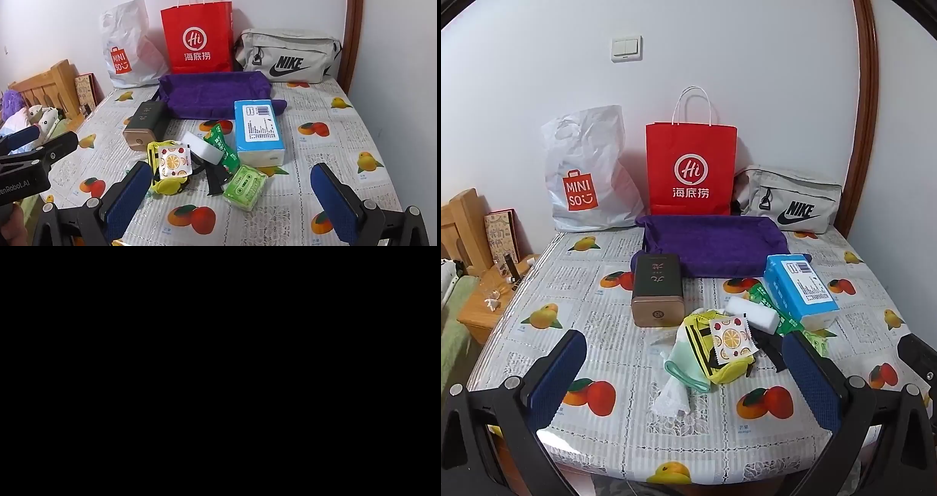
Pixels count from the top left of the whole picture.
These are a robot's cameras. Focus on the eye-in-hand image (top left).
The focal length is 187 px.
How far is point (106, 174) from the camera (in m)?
0.338
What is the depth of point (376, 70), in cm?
51.5
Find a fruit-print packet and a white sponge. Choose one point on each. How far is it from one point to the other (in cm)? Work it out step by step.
Fruit-print packet: at (173, 161), depth ≈ 32.5 cm
White sponge: at (202, 147), depth ≈ 32.9 cm
Difference across the image ≈ 6.2 cm
Depth difference = 32.9 − 32.5 = 0.4 cm
Straight-line distance = √(difference across the image² + depth difference²) = √(6.2² + 0.4²) = 6.2 cm
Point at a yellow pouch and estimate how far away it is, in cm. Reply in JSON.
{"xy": [166, 185], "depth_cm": 29.6}
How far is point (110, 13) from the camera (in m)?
0.469
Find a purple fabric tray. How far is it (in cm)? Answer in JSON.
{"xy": [213, 94], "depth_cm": 58.6}
